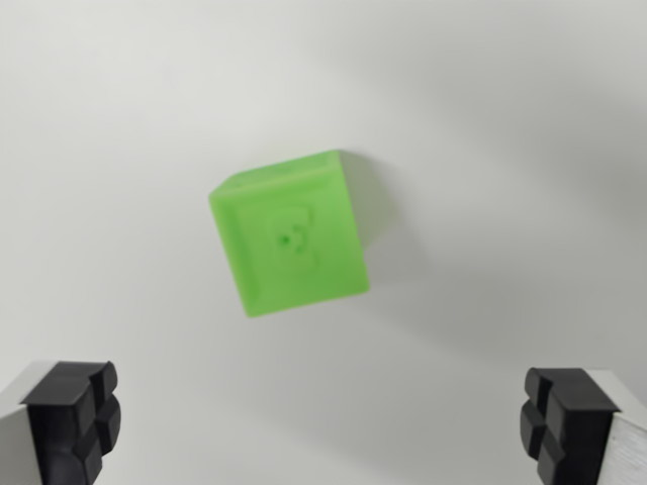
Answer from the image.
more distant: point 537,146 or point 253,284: point 537,146
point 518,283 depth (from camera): 10.4 in
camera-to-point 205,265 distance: 10.4 in
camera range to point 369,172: 9.8 in
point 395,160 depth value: 9.8 in
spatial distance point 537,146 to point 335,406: 6.8 in
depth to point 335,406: 11.2 in
